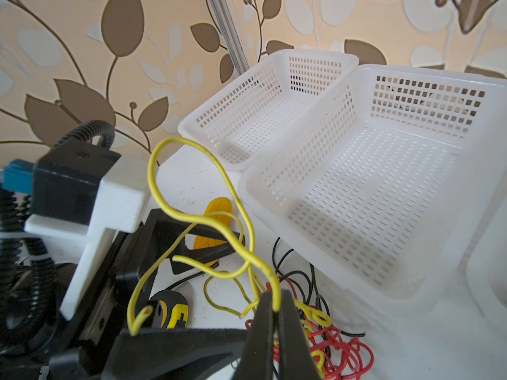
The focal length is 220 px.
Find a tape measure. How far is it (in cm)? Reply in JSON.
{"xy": [168, 302], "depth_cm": 31.7}
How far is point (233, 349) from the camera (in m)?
0.139
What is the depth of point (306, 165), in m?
0.405
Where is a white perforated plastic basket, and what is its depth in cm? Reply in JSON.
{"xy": [372, 188], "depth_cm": 37.2}
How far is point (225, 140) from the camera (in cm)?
56.1
